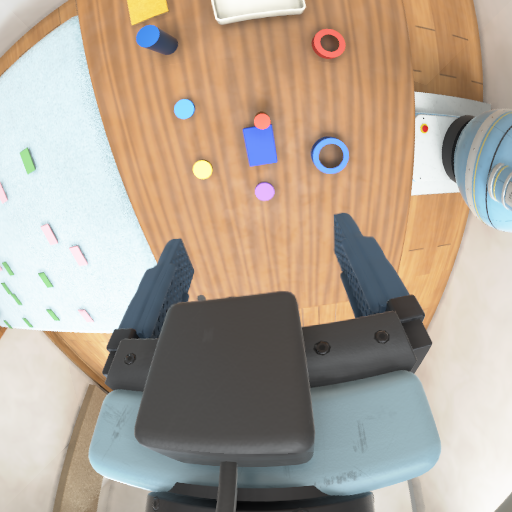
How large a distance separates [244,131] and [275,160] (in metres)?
0.075

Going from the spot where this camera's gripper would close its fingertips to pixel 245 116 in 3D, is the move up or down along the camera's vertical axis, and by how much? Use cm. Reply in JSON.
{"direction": "up", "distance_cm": 23.0}

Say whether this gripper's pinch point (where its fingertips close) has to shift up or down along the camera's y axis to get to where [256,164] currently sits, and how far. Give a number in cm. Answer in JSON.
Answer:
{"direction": "up", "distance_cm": 15.4}

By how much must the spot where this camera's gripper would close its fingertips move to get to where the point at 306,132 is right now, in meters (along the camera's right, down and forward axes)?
(0.086, -0.208, 0.242)

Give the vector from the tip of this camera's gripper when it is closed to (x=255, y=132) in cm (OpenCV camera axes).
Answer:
(-0.3, -20.1, 23.3)

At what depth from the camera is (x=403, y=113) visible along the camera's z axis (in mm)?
362

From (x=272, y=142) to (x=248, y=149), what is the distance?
1.70 inches

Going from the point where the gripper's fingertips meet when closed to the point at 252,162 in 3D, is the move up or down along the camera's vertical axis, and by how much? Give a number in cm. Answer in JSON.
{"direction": "up", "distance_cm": 15.7}

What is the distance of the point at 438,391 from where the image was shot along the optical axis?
173.7 centimetres

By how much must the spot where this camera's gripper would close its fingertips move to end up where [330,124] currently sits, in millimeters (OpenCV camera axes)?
(129, -223, 231)

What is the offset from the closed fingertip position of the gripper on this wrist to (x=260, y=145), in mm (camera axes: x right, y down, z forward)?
(6, -182, 247)

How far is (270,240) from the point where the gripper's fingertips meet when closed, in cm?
37.6

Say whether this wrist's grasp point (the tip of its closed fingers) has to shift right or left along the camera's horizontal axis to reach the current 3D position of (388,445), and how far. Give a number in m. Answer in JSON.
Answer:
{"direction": "right", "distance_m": 0.027}

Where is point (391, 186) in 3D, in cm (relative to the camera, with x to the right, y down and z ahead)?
(27.6, -14.2, 45.1)

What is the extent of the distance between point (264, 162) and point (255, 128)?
0.207 feet

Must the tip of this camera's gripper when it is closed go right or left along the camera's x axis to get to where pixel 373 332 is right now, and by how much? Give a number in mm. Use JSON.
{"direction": "right", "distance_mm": 32}

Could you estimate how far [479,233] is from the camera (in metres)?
1.225

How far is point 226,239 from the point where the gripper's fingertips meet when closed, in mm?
380

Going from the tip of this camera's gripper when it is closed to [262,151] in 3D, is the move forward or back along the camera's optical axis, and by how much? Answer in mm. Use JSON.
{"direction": "forward", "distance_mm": 253}

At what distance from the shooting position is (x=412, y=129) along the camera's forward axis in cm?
37.8
